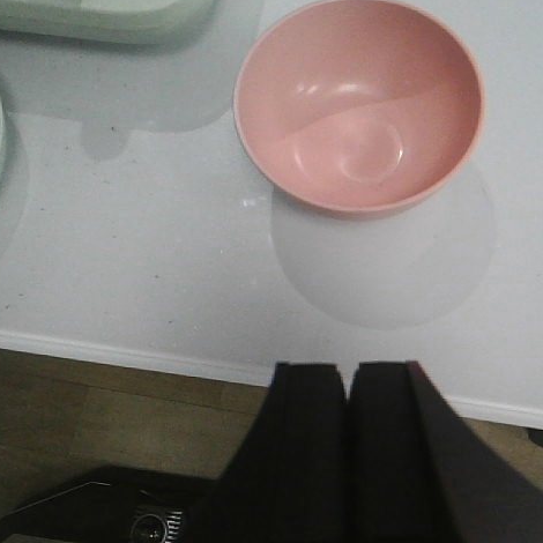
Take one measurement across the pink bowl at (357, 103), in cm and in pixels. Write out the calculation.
True span ≈ 12.8 cm
Edges: (290, 194), (425, 13)
Span in the image = √((425 - 290)² + (194 - 13)²) = 226 px
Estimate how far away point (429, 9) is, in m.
0.401
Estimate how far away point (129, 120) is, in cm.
36.9
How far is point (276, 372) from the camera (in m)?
0.104
